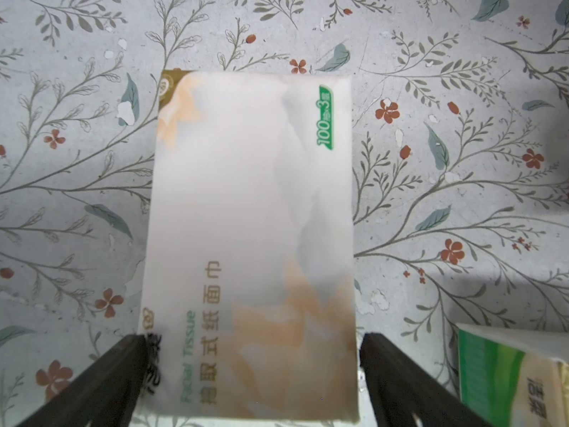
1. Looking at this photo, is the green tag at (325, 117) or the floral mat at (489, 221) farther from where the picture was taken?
the floral mat
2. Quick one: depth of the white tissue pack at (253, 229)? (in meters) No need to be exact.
0.09 m
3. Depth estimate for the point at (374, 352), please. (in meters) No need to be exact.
0.09 m
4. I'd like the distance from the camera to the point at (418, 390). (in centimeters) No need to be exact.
7 cm
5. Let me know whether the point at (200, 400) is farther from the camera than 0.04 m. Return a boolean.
true
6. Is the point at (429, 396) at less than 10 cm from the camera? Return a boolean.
true
